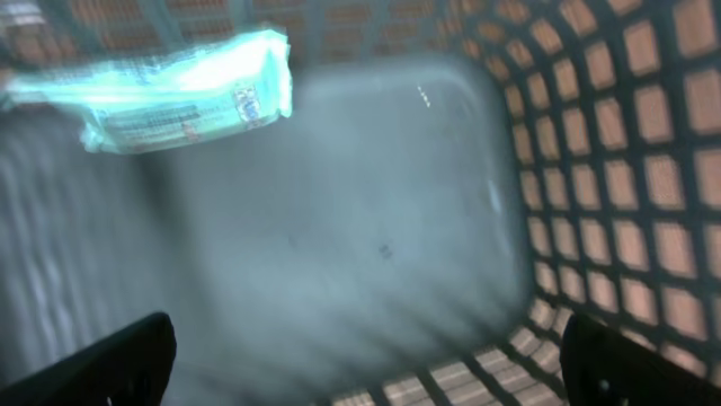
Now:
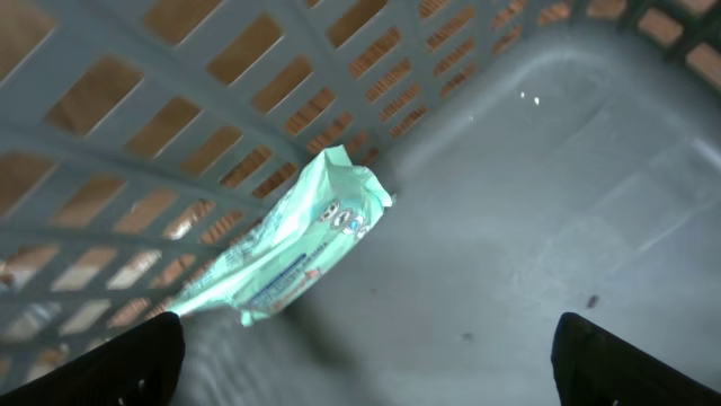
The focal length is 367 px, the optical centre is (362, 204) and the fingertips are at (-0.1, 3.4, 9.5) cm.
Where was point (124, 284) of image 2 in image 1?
out of view
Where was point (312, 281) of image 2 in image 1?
[186, 143]
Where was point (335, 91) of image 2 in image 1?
out of view
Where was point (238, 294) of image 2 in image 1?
[116, 115]
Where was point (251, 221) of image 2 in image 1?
[157, 47]
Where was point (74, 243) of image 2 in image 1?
out of view
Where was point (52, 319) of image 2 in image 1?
out of view
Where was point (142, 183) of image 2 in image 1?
out of view
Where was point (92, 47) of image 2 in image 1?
out of view
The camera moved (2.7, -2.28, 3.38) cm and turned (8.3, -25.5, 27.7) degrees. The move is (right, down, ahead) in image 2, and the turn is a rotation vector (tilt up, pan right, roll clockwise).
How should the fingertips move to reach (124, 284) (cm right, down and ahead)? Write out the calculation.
Same point in image 1: out of view, so can't triangulate
Depth ≈ 17.3 cm
Right of the camera = (x − centre x) × depth / focal length = (124 − 362) × 17.3 / 367 = -11.2 cm
Down from the camera = (y − centre y) × depth / focal length = (284 − 204) × 17.3 / 367 = 3.8 cm
Offset = (right, down, depth) − fingertips = (-11.2, 3.8, 17.3) − (-0.1, 3.4, 9.5) = (-11.1, 0.4, 7.8) cm
Between the fingers? no
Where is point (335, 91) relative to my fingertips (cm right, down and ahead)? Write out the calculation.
Same point in image 1: out of view, so can't triangulate
Depth ≈ 15.3 cm
Right of the camera = (x − centre x) × depth / focal length = (335 − 362) × 15.3 / 367 = -1.1 cm
Down from the camera = (y − centre y) × depth / focal length = (91 − 204) × 15.3 / 367 = -4.7 cm
Offset = (right, down, depth) − fingertips = (-1.1, -4.7, 15.3) − (-0.1, 3.4, 9.5) = (-1.0, -8.1, 5.8) cm
Between the fingers? no
